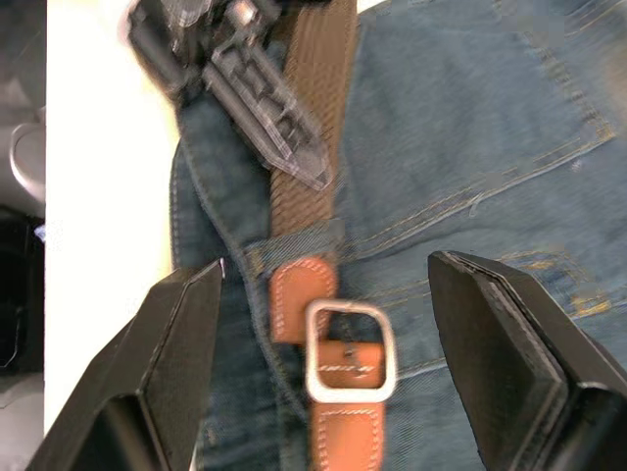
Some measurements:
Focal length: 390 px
Looking at this photo, what's the depth of the surface at column 418, row 206? [millimeters] No need to be exact. Reply in plain English. I'd estimate 193 mm.
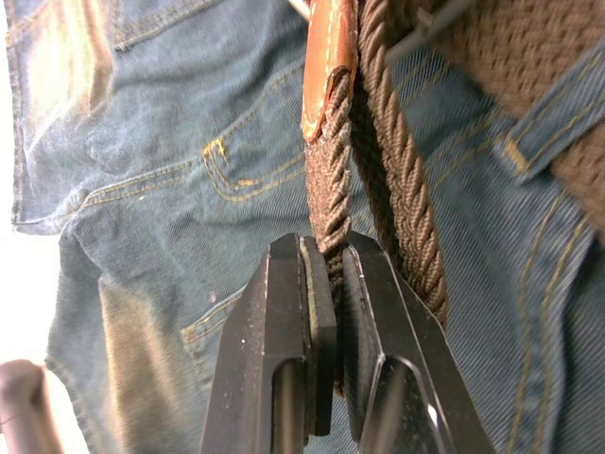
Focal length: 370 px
Looking at this photo, what's the depth of the brown braid near column 328, row 179? [millimeters] No need to be exact. Reply in plain English. I'd estimate 84 mm.
